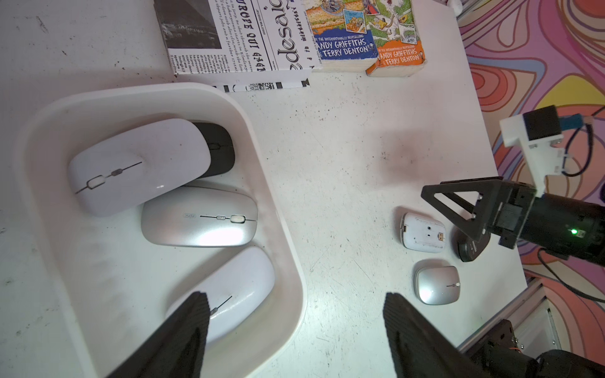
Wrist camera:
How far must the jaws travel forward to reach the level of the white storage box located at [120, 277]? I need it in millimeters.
approx. 79mm
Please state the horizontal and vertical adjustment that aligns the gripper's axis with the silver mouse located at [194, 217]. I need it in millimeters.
left 110mm, then down 34mm
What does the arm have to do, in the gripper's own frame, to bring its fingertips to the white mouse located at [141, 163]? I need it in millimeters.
left 143mm, then up 20mm, then forward 113mm
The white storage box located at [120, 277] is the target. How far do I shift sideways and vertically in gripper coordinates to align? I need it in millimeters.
left 172mm, then down 74mm
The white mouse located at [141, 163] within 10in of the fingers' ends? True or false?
true
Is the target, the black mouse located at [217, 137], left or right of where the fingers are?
left
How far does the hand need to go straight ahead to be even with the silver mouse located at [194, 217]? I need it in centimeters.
approx. 11.4cm
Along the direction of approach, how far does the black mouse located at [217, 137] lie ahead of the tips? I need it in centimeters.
approx. 17.3cm
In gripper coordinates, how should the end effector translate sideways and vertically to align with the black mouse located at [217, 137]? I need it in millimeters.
left 96mm, then up 26mm
